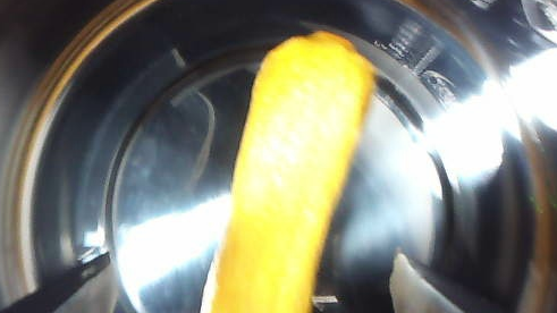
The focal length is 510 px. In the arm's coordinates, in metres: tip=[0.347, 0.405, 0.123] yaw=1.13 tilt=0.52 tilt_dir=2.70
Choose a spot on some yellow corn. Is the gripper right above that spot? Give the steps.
Yellow corn: at (285, 225)
Where the gripper would land: (253, 262)
Gap right in the image ~ 0.009 m
Gap up in the image ~ 0.011 m
Image right, in the arm's axes = (cos(yaw), sin(yaw)) = (cos(1.13), sin(1.13)) = (0.427, 0.904)
Image up, in the arm's axes = (-sin(yaw), cos(yaw)) = (-0.904, 0.427)
Move = gap right * image right + gap up * image up = 0.009 * (0.427, 0.904) + 0.011 * (-0.904, 0.427) = (-0.006, 0.013) m
Goal = tip + move = (0.347, 0.405) + (-0.006, 0.013) = (0.341, 0.418) m
Distance to move = sqrt((-0.006)**2 + 0.013**2) = 0.014 m
Lined up (within 0.02 m)? 0.014 < 0.02, so yes
